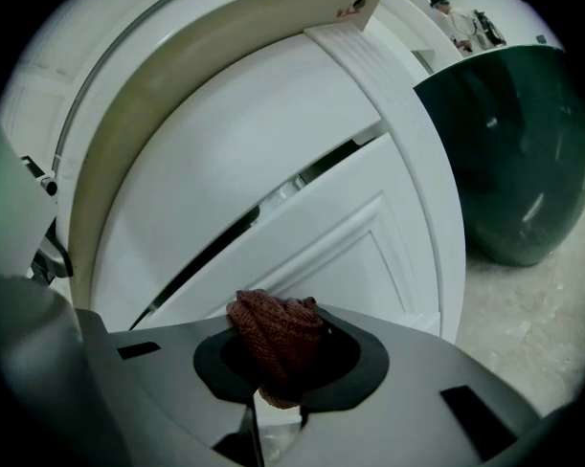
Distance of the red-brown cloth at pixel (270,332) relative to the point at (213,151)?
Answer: About 4.8 in.
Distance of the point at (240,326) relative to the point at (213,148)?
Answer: About 4.5 in.
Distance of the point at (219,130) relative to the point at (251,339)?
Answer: About 5.2 in.
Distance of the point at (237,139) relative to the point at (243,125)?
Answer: About 0.4 in.
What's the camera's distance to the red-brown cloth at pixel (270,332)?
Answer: About 2.9 in.
